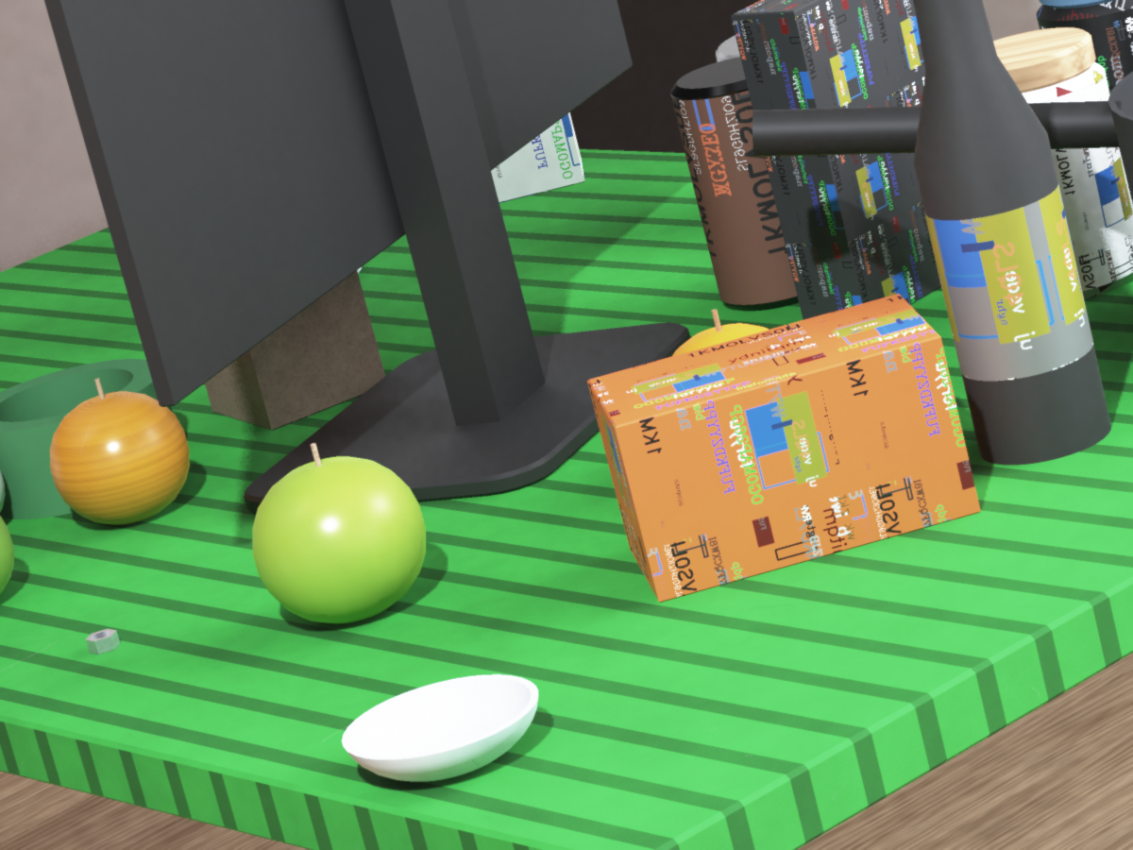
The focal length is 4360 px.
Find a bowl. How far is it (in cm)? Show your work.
Position in the image: (443, 727)
Edge pixels: (351, 756), (536, 703)
Apparent span = √((536 - 351)² + (756 - 703)²) = 192 px
Actual span ≈ 7.6 cm
Distance from the camera = focal length · actual span / apparent span = 4360 · 7.6 / 192 = 172.6 cm
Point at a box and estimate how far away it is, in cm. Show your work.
Position in the image: (784, 446)
Edge pixels: (615, 493), (954, 399)
Apparent span = √((954 - 615)² + (493 - 399)²) = 352 px
Actual span ≈ 15.4 cm
Distance from the camera = focal length · actual span / apparent span = 4360 · 15.4 / 352 = 190.8 cm
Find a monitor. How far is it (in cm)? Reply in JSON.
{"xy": [329, 174], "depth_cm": 208.4}
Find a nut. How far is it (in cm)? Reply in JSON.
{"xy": [102, 641], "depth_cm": 199.3}
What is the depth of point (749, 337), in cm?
192.9
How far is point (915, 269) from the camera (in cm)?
221.5
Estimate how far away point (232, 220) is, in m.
2.002
